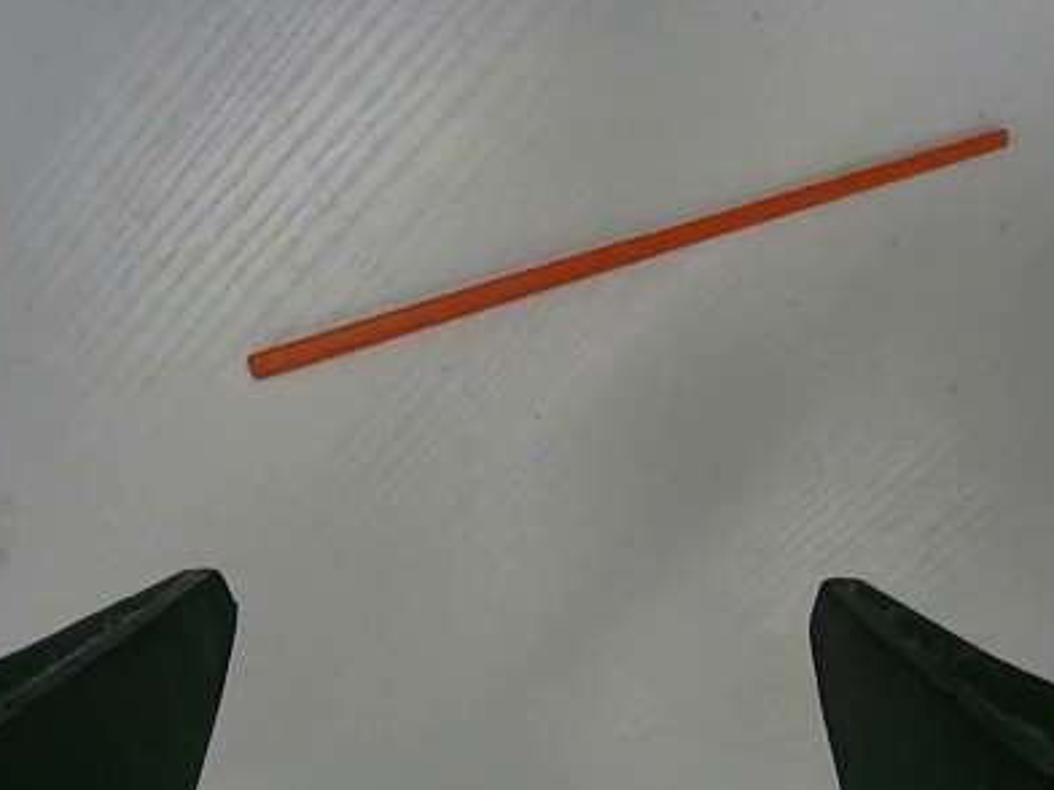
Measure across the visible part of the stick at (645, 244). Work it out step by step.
Real size ≈ 18.6 cm
Edge pixels: (248, 369), (1005, 133)
Size in pixels = √((1005 - 248)² + (369 - 133)²) = 793 px
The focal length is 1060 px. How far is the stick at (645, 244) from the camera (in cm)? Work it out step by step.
Depth = focal length · real size / size in pixels = 1060 · 18.6 / 793 = 24.9 cm
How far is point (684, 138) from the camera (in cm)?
24.0
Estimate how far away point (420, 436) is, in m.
0.268
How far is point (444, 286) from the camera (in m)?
0.255
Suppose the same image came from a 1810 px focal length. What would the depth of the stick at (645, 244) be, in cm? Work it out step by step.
Depth = focal length · real size / size in pixels = 1810 · 18.6 / 793 = 42.5 cm
